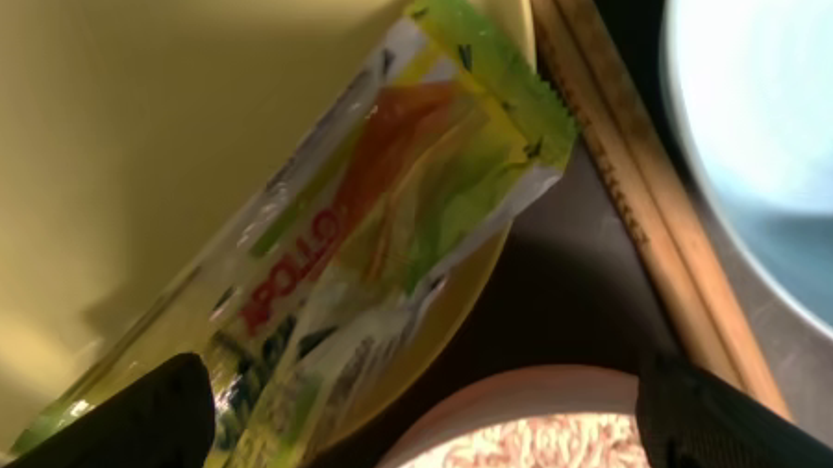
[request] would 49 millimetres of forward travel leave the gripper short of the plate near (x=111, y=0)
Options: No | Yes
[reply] Yes
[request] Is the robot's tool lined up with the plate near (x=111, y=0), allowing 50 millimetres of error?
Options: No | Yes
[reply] No
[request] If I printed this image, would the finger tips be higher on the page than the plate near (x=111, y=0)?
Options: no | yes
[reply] no
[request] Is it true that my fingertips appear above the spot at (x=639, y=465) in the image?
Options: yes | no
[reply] yes
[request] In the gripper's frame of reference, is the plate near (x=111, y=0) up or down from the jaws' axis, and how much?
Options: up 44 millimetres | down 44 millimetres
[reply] up 44 millimetres
